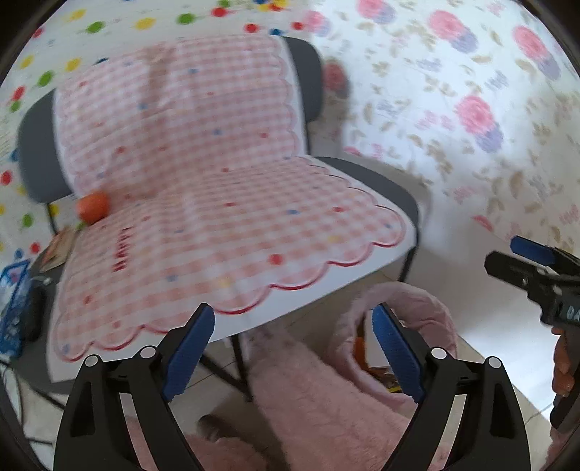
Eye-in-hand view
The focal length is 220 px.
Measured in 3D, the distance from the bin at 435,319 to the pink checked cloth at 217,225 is 496mm.
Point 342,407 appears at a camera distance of 250mm.
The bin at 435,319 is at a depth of 424mm.
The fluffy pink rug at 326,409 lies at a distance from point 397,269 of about 659mm.
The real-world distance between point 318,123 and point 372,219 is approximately 631mm.
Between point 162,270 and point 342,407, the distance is 299mm.
